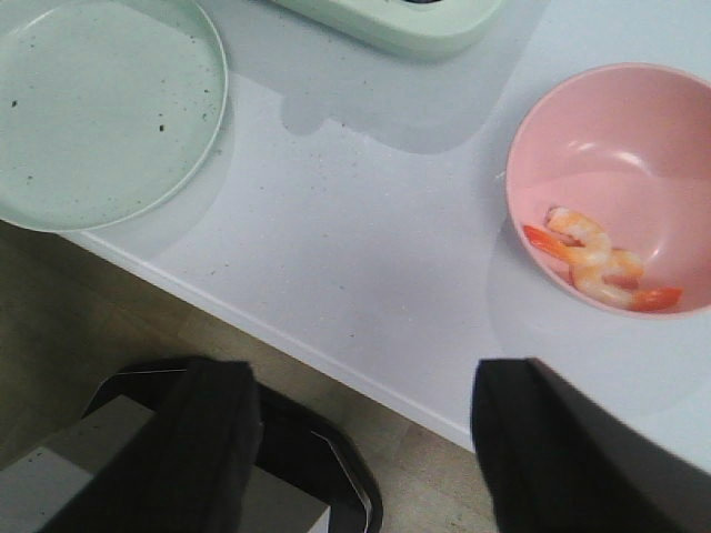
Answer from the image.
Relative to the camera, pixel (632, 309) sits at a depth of 11 inches.
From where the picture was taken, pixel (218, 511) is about 3 inches away.
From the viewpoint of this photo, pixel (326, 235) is 13 inches away.
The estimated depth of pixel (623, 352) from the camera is 12 inches.
